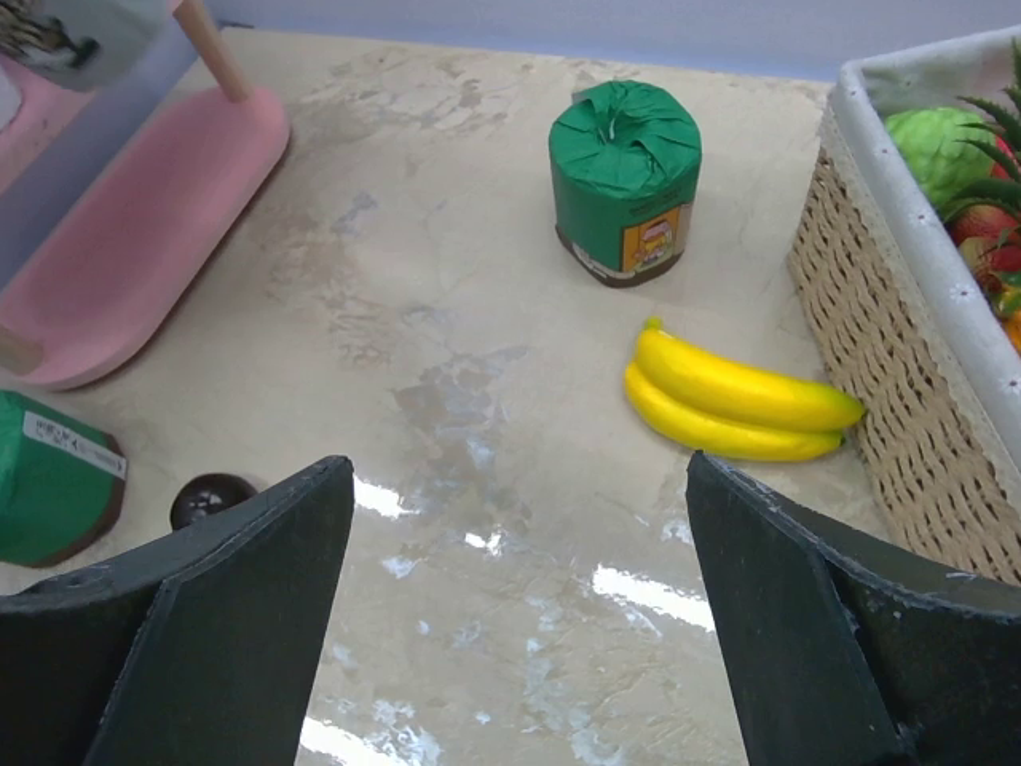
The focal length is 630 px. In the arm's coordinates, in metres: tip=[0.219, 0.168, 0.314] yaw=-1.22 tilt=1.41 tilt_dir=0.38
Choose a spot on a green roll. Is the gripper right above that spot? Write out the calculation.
Green roll: at (626, 147)
Going straight down, the gripper lands at: (600, 651)
Offset right in the image ≈ 0.046 m
Offset up in the image ≈ 0.323 m
Image right, in the arm's axes = (cos(yaw), sin(yaw)) = (cos(-1.22), sin(-1.22)) = (0.344, -0.939)
Image up, in the arm's axes = (-sin(yaw), cos(yaw)) = (0.939, 0.344)
Move = offset right × image right + offset up × image up = 0.046 × (0.344, -0.939) + 0.323 × (0.939, 0.344) = (0.319, 0.068) m
Goal = tip + move = (0.219, 0.168) + (0.319, 0.068) = (0.538, 0.236) m
Distance to move = √(0.319² + 0.068²) = 0.326 m
Lined up (within 0.02 m)? 0.326 ≥ 0.02, so no
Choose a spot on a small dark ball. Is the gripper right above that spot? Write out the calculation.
Small dark ball: at (211, 493)
Going straight down, the gripper lands at: (600, 651)
Offset right in the image ≈ -0.267 m
Offset up in the image ≈ 0.101 m
Image right, in the arm's axes = (cos(yaw), sin(yaw)) = (cos(-1.22), sin(-1.22)) = (0.344, -0.939)
Image up, in the arm's axes = (-sin(yaw), cos(yaw)) = (0.939, 0.344)
Move = offset right × image right + offset up × image up = -0.267 × (0.344, -0.939) + 0.101 × (0.939, 0.344) = (0.003, 0.285) m
Goal = tip + move = (0.219, 0.168) + (0.003, 0.285) = (0.222, 0.453) m
Distance to move = √(0.003² + 0.285²) = 0.285 m
Lined up (within 0.02 m)? 0.285 ≥ 0.02, so no
